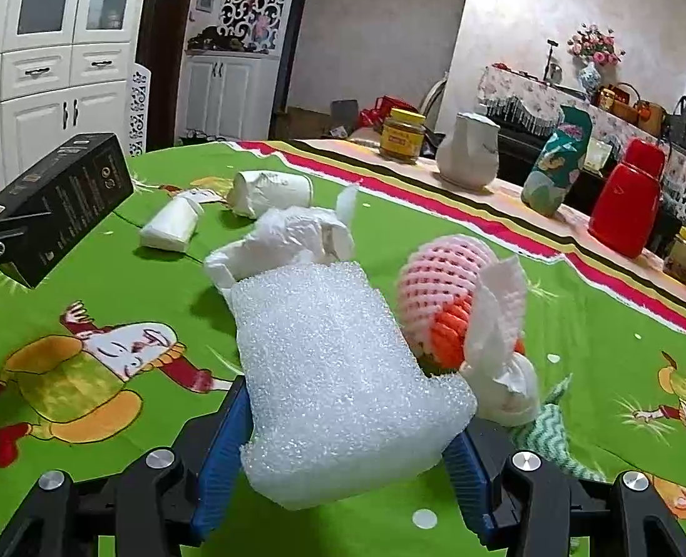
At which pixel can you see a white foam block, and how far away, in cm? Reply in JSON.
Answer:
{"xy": [334, 378], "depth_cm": 10.1}

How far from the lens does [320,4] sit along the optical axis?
3.394 m

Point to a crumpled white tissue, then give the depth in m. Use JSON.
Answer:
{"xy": [503, 378], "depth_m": 0.167}

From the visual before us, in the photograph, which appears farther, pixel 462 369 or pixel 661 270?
pixel 661 270

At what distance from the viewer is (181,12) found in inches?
101.09

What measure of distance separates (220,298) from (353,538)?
18.8 cm

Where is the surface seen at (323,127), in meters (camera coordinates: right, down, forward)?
(-0.213, -1.643, 3.972)

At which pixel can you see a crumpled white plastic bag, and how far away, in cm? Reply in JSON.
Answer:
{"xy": [290, 235], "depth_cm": 25.1}

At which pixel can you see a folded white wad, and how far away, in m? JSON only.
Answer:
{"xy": [174, 225], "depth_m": 0.309}

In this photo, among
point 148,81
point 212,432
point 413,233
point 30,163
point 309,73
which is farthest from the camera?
point 309,73

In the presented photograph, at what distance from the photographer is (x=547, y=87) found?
192.8 centimetres

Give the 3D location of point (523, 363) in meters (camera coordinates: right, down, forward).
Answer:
(0.088, 0.041, 0.171)

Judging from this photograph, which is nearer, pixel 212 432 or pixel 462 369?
pixel 212 432

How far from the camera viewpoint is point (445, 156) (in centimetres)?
69.7

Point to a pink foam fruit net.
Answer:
[447,272]

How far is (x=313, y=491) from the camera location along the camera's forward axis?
8.5 cm

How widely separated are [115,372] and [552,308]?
1.281 feet

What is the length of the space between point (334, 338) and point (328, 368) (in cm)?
1.1

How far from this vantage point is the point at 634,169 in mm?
580

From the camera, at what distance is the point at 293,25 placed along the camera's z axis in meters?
3.480

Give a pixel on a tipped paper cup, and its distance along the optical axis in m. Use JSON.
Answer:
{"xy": [271, 191], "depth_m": 0.392}

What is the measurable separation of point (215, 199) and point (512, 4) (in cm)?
273.1

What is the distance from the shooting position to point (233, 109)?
9.879ft
